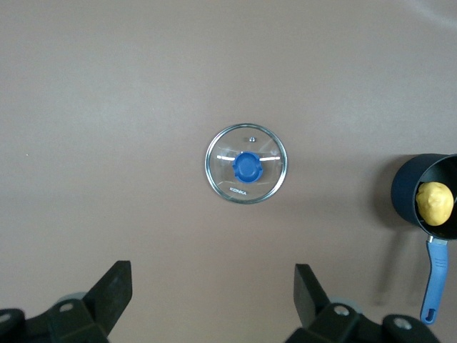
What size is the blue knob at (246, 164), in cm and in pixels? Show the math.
Real size: about 6.0 cm
Opposite edges: (243, 152), (251, 182)
Apparent size = sqrt((251 - 243)^2 + (182 - 152)^2) = 31 px
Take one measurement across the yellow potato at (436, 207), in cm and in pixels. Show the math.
Real size: about 8.6 cm
Opposite edges: (430, 182), (441, 224)
Apparent size = sqrt((441 - 430)^2 + (224 - 182)^2) = 43 px
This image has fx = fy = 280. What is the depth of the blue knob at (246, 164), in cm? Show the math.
Depth = focal length * real size / apparent size = 280 * 6.0 / 31 = 54.2 cm
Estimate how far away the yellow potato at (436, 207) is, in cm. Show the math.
Depth = focal length * real size / apparent size = 280 * 8.6 / 43 = 56.0 cm
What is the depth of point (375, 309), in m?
0.646
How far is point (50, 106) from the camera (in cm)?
56.9
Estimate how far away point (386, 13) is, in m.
0.554
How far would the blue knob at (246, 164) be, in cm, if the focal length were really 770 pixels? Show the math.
Depth = focal length * real size / apparent size = 770 * 6.0 / 31 = 149.0 cm
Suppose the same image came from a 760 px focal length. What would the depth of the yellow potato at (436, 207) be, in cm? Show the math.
Depth = focal length * real size / apparent size = 760 * 8.6 / 43 = 152.0 cm
